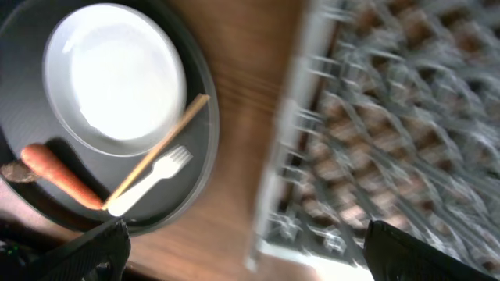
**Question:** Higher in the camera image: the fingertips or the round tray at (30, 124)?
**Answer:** the round tray at (30, 124)

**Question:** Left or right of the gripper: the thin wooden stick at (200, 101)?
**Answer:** left

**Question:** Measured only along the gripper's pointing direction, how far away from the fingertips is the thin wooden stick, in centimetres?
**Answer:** about 24.7 centimetres

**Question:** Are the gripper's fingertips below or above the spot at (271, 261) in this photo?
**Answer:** above

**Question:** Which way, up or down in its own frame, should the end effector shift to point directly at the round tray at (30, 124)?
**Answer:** down

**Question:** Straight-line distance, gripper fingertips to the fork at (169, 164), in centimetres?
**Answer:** about 28.3 centimetres

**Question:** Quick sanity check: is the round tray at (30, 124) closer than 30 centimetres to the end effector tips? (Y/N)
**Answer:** N

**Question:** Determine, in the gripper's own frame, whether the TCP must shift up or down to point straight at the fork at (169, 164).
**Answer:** down

